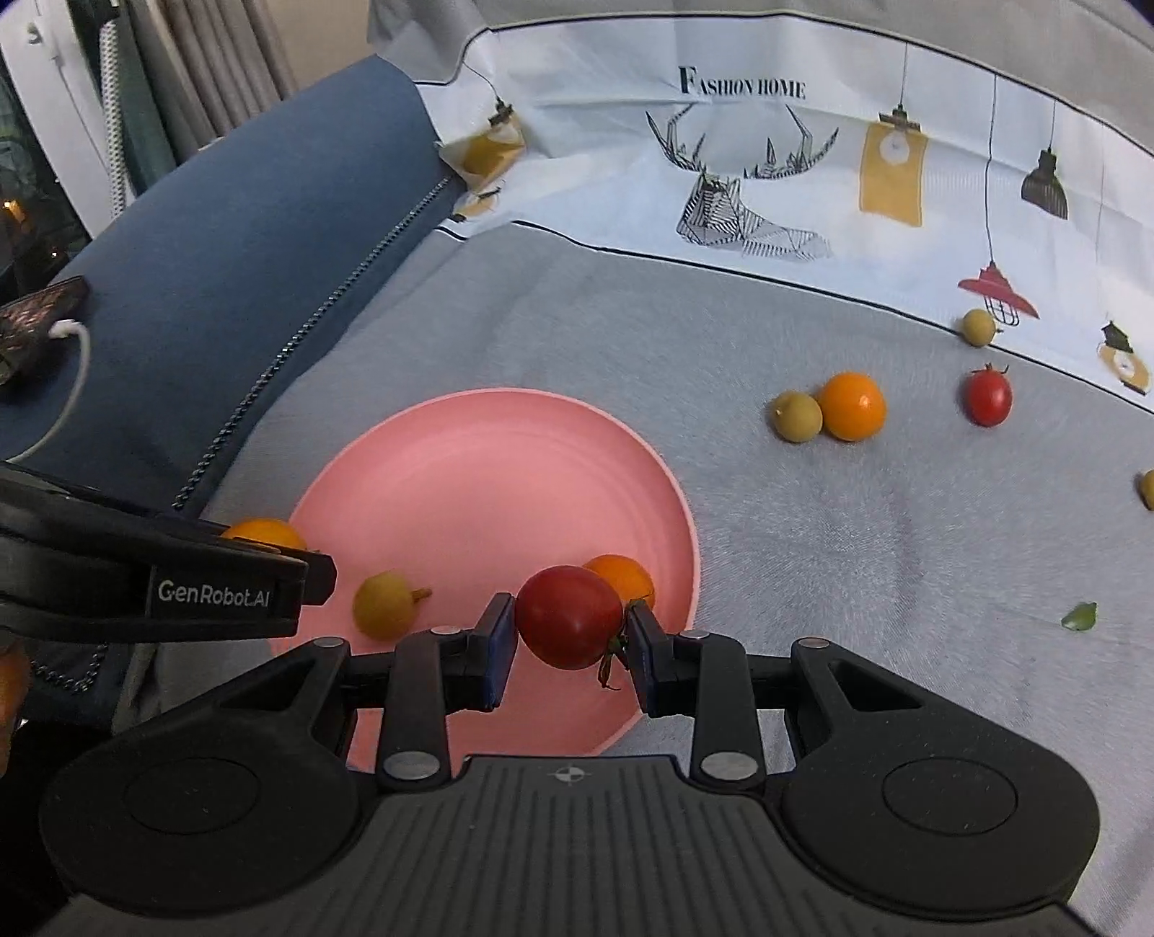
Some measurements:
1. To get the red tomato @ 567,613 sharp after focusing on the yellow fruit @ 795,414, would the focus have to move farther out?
no
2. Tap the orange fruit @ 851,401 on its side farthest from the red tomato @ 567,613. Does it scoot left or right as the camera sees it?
left
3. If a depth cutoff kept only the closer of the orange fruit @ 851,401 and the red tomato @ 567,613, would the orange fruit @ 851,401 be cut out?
yes
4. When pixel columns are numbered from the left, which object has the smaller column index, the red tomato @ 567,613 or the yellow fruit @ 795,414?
the red tomato
